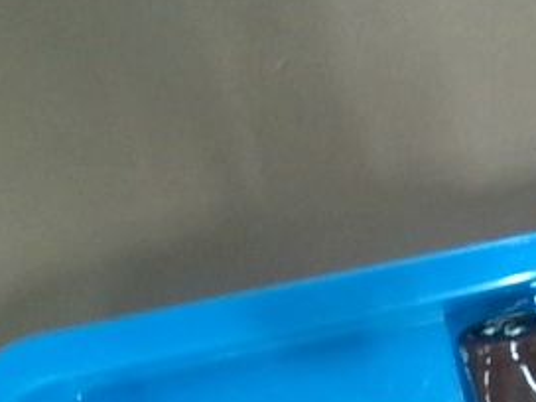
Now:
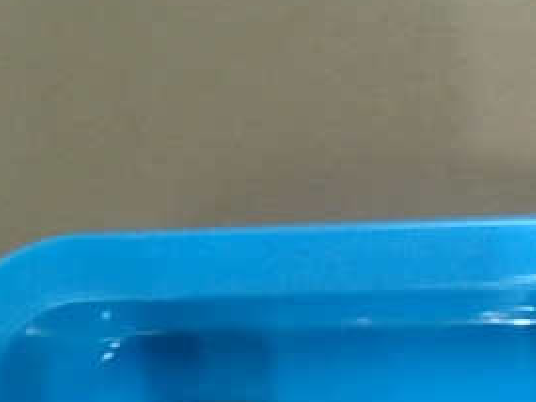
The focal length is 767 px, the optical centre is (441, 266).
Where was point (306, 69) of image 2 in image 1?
[181, 167]
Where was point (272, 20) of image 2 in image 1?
[147, 133]
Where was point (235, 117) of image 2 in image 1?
[134, 211]
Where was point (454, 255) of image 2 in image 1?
[308, 307]
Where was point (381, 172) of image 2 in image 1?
[253, 235]
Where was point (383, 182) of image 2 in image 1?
[256, 242]
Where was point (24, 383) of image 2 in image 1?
out of view
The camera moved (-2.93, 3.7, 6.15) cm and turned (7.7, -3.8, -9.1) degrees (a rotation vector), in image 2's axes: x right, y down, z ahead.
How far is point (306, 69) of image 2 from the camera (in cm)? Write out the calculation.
Match in image 1: (181, 167)
Lens distortion: small
Without the rotation = (181, 167) rotated by (-7.7, 3.8, 9.1) degrees = (249, 237)
Parallax in y = 237 - 69 = 168 px
Pixels from centre = 237 - 266 = -29 px
Depth = (focal length * move down - pixels from centre * move ahead) / parallax = (767 * 3.7 - (-29) * 6.15) / 168 = (2837.9 - (-178.35)) / 168 = 3016.25 / 168 = 18.0 cm
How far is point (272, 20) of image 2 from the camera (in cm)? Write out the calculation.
Match in image 1: (147, 133)
Lens distortion: small
Without the rotation = (147, 133) rotated by (-7.7, 3.8, 9.1) degrees = (224, 200)
Parallax in y = 200 - 20 = 180 px
Pixels from centre = 200 - 266 = -66 px
Depth = (focal length * move down - pixels from centre * move ahead) / parallax = (767 * 3.7 - (-66) * 6.15) / 180 = (2837.9 - (-405.9)) / 180 = 3243.8 / 180 = 18.0 cm
